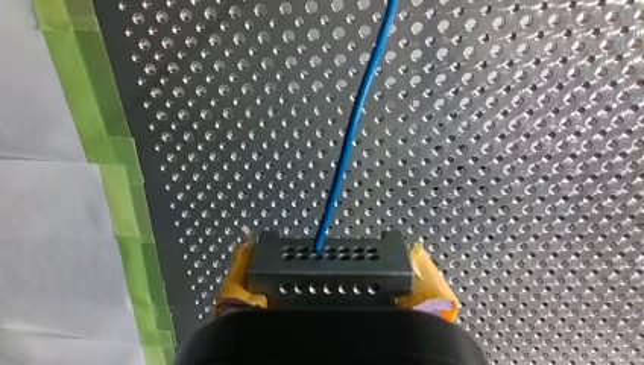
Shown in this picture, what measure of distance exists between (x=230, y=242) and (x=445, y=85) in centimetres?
25.3

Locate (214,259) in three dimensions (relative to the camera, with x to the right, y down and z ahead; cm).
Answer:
(-11.3, 6.6, 47.2)

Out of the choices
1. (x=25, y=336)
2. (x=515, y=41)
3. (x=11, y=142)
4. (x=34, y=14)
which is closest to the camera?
(x=515, y=41)

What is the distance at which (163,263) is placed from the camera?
482 mm

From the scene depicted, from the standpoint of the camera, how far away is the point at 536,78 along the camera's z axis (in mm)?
360

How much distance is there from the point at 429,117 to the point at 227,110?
17.3cm

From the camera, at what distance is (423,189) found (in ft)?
1.355

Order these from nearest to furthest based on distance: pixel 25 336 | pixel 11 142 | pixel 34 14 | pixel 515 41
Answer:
pixel 515 41, pixel 34 14, pixel 11 142, pixel 25 336

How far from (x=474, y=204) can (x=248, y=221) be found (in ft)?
0.701

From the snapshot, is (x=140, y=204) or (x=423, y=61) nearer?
(x=423, y=61)

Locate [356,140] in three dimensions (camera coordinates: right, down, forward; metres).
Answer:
(0.028, -0.048, 0.402)

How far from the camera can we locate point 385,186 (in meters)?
0.416

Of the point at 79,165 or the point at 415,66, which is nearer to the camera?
the point at 415,66

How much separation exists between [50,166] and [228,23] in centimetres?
22.9

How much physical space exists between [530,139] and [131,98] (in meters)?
0.342

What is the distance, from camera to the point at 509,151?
0.389 metres

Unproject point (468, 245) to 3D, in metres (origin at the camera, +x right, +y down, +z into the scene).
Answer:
(0.138, 0.048, 0.437)

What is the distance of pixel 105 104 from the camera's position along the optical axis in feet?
1.322

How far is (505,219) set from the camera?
42.0 cm

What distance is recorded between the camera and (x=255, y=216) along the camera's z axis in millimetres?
443

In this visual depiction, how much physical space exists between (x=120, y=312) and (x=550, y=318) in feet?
1.527

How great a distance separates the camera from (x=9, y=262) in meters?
0.518

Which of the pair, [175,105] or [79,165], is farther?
[79,165]
